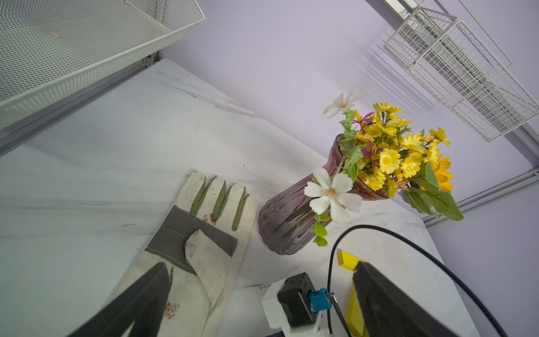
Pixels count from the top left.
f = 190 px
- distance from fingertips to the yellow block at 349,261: 415 mm.
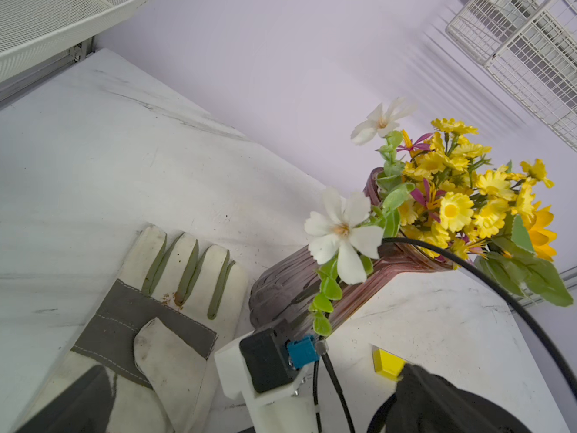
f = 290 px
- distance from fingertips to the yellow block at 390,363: 413 mm.
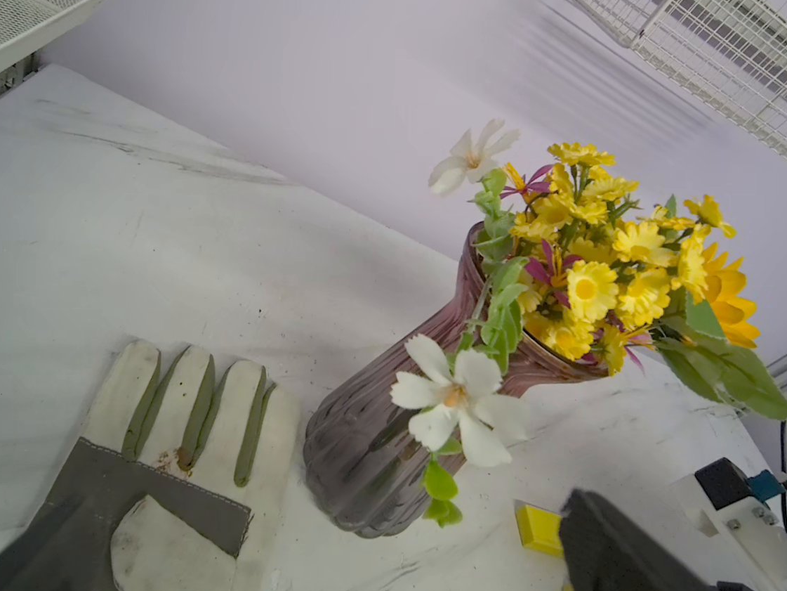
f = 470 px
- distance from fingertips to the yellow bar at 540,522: 410 mm.
